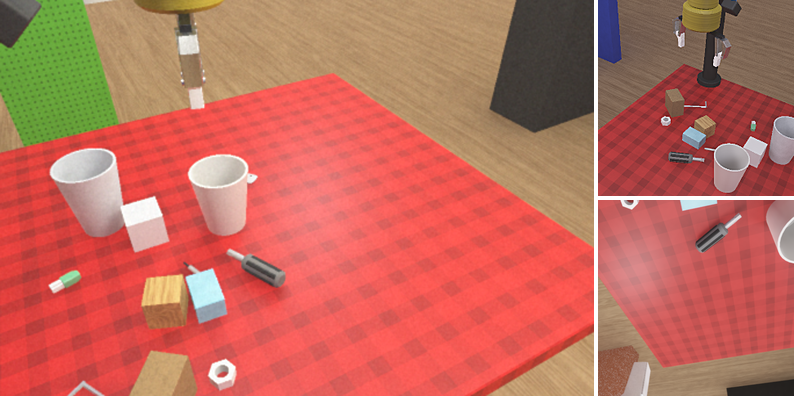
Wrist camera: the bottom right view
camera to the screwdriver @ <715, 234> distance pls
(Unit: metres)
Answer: 0.353m
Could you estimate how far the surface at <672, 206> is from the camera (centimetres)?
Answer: 34.1cm
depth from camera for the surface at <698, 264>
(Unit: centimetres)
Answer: 42.0cm
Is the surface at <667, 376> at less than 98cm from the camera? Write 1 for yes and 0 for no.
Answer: 0
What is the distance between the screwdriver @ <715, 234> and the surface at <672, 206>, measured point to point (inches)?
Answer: 3.4in
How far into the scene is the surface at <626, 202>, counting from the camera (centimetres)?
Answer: 32.6cm
